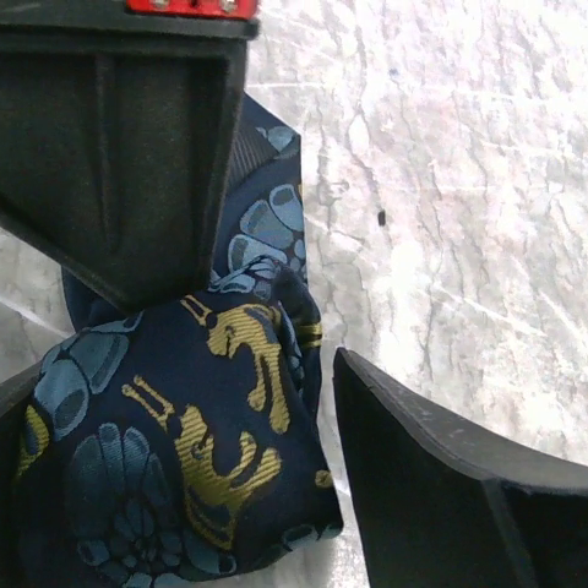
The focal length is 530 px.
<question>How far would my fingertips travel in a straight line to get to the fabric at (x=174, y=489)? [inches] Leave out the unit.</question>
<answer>2</answer>
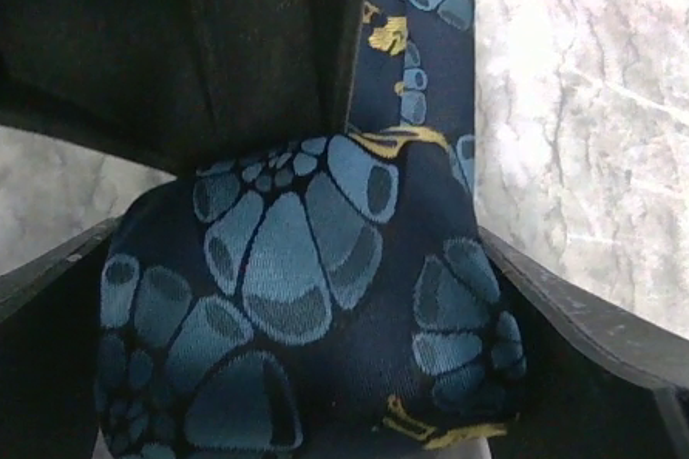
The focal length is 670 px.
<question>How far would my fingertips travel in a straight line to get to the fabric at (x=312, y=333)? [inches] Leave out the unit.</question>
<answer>2</answer>
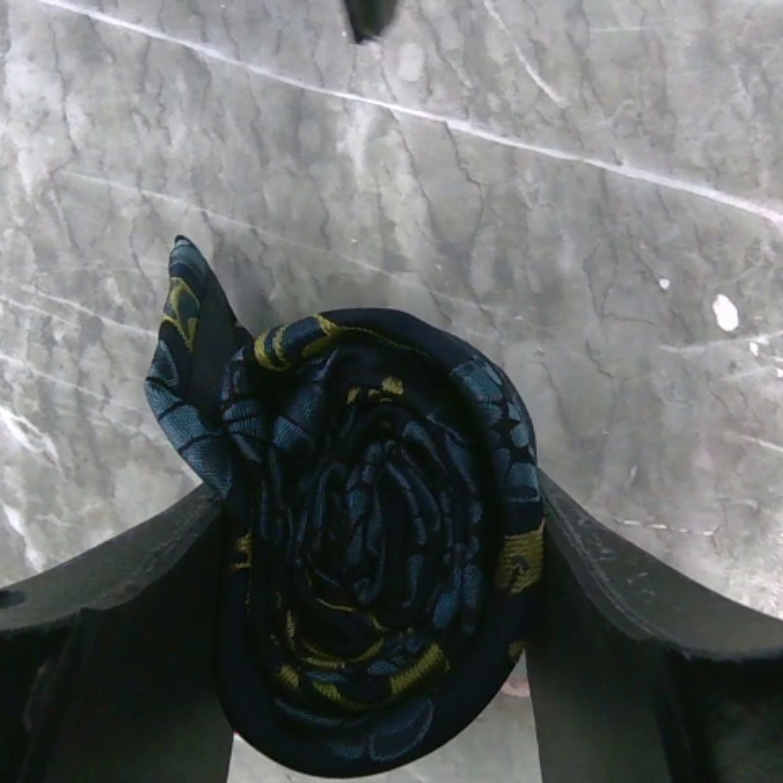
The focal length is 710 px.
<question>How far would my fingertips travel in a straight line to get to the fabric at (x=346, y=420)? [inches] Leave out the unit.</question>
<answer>1</answer>
